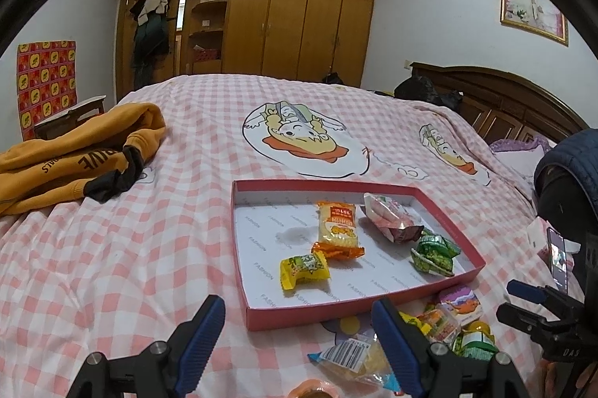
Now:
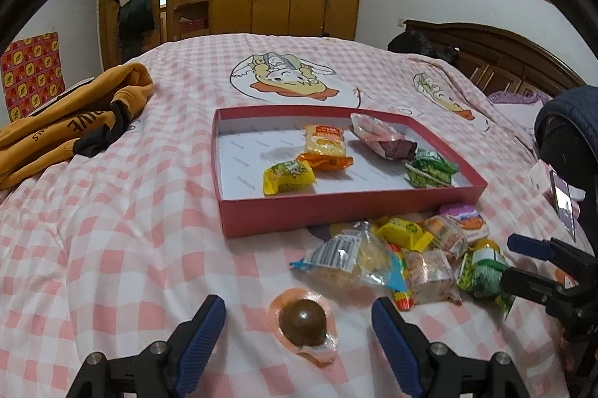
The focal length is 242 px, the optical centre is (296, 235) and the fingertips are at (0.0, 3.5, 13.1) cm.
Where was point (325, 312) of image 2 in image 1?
out of view
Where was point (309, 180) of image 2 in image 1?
[324, 276]
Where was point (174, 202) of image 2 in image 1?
[196, 291]
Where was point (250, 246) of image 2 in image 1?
[270, 340]
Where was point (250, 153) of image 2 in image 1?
[266, 234]
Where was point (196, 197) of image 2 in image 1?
[217, 285]
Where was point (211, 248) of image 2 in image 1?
[236, 343]
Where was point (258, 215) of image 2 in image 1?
[279, 316]
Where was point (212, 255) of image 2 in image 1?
[237, 351]
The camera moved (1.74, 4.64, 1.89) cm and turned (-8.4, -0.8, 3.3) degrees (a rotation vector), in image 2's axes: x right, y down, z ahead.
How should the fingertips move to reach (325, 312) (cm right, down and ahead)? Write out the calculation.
Match in image 1: out of view, so can't triangulate
Depth ≈ 13.4 cm
Right of the camera ≈ 1.7 cm
Down from the camera ≈ 4.5 cm
Offset = (right, down, depth) - fingertips = (1.7, 4.5, 13.4) - (0.0, 3.5, 13.1) = (1.7, 1.0, 0.3) cm
Between the fingers? maybe
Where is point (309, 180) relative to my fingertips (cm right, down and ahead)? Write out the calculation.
Match in image 1: (324, 276)
Lens distortion: small
With the camera's turn undone = (324, 276) rotated by (8.4, 0.8, -3.3) degrees = (328, 238)
Parallax in y = 238 - 180 = 58 px
Pixels from centre = 238 - 235 = 3 px
Depth = (focal length * move down - pixels from centre * move ahead) / parallax = (242 * 4.64 - 3 * 1.89) / 58 = (1122.88 - 5.67) / 58 = 1117.21 / 58 = 19.3 cm
Right of the camera = (x - centre x) * depth / focal length = (309 - 296) * 19.3 / 242 = 1.0 cm
Down from the camera = (y - centre y) * depth / focal length = (180 - 235) * 19.3 / 242 = -4.4 cm
Offset = (right, down, depth) - fingertips = (1.0, -4.4, 19.3) - (0.0, 3.5, 13.1) = (1.0, -7.9, 6.2) cm
Between the fingers? no
